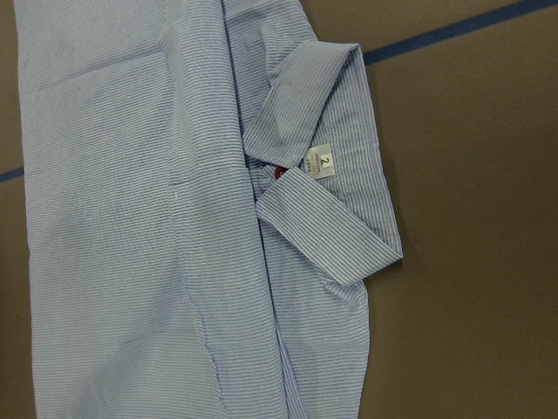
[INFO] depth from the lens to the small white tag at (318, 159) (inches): 13
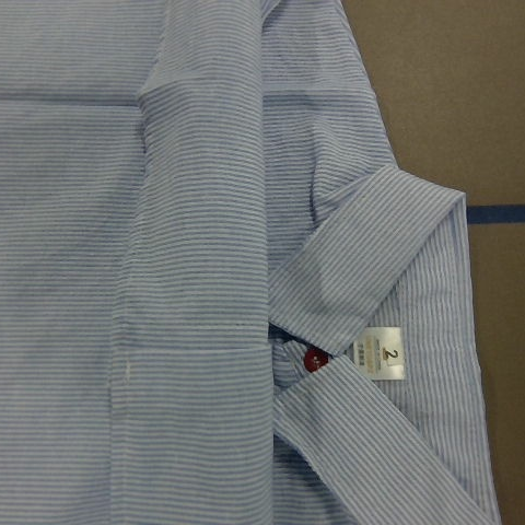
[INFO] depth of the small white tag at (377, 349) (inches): 10
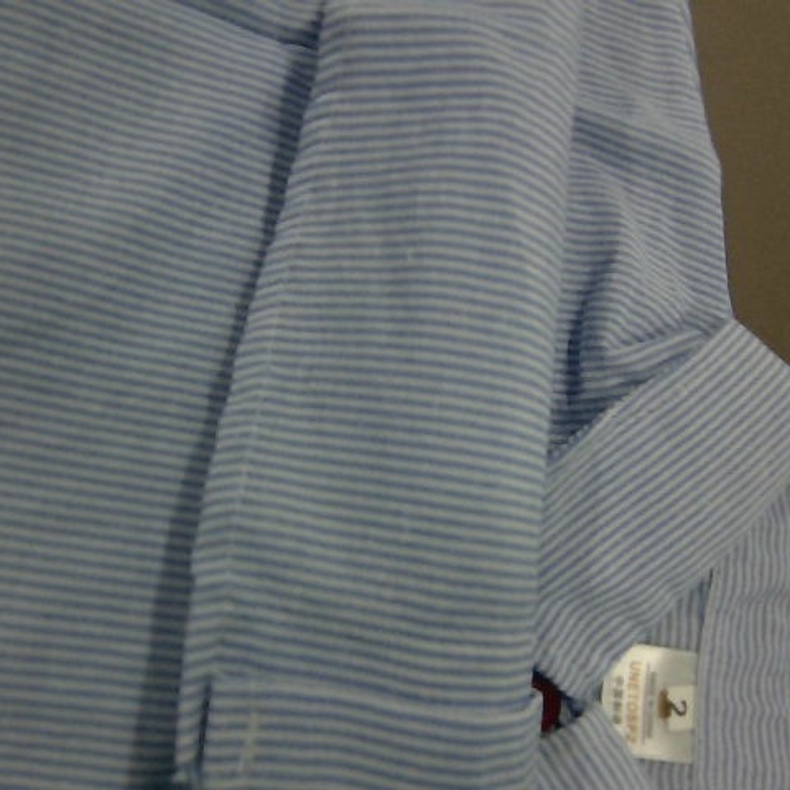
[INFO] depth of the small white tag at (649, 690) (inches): 7
